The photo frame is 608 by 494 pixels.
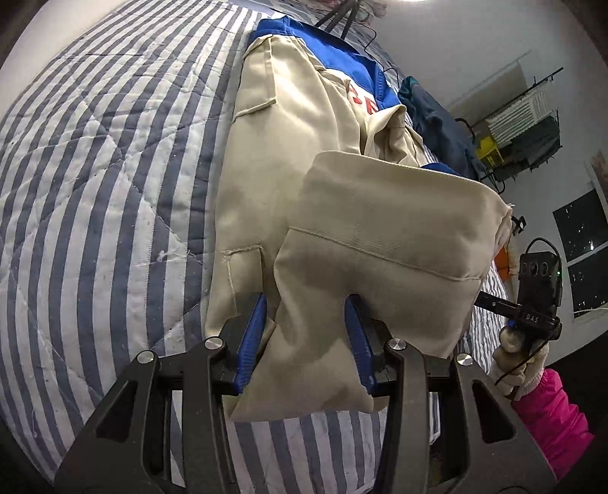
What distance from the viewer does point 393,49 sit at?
1.22 m

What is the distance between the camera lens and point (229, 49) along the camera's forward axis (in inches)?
8.03

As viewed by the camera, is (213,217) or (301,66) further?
(301,66)

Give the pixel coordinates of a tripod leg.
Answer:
(341, 15)

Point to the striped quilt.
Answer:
[95,171]

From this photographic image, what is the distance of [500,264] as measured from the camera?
135.8cm

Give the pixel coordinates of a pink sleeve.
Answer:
(552, 415)

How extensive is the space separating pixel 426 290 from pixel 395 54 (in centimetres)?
198.9

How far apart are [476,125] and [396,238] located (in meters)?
2.29

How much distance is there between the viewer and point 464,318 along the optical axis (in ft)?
0.27

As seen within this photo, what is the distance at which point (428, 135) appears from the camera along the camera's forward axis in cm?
42.8

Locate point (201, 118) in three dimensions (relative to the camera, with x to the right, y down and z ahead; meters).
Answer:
(-0.080, -0.096, 0.152)

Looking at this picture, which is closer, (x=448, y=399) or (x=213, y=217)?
(x=448, y=399)

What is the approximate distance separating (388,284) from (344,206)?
0.04 meters

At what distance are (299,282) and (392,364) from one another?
6.0 centimetres

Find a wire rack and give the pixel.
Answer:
(518, 129)

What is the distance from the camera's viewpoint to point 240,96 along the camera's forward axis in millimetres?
161

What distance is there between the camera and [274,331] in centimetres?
11.0

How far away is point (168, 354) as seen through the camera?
9.6 centimetres

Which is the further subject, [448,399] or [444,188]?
[444,188]

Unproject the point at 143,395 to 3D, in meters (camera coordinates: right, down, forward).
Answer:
(-0.046, 0.044, 0.044)
